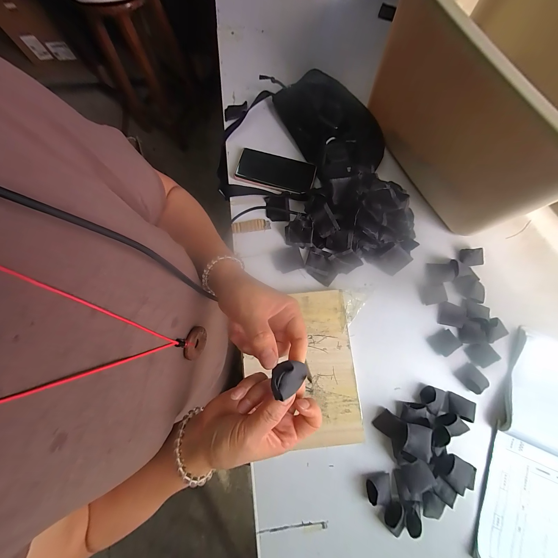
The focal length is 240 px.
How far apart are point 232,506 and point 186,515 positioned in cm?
19.2

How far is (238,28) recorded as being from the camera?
0.638m

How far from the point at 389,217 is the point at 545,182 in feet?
0.622

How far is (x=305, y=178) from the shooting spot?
487mm

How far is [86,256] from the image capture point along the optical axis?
181 mm

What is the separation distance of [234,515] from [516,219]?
1370 millimetres

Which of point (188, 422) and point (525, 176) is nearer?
point (188, 422)

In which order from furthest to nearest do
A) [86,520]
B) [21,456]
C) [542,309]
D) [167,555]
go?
[167,555] → [542,309] → [86,520] → [21,456]

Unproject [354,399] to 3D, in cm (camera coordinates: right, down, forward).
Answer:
(12.5, 19.9, 39.0)

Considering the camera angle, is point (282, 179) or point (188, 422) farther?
point (282, 179)

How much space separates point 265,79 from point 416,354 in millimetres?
653

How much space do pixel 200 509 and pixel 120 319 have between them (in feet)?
4.048

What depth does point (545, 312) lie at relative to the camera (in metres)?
0.444

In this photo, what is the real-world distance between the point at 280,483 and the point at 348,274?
36.7 cm

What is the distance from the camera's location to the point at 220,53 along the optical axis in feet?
1.974

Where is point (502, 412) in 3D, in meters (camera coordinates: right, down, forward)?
(0.382, 0.227, 0.403)

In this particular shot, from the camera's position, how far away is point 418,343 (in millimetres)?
434

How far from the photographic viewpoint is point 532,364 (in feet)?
1.372

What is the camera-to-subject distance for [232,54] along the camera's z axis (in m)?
0.608

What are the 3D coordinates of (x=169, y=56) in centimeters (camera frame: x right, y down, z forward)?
(-59.5, -120.3, 127.9)

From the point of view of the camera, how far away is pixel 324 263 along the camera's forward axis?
1.500ft

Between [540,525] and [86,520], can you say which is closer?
[86,520]

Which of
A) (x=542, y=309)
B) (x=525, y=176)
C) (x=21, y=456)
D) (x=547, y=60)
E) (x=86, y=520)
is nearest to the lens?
(x=21, y=456)
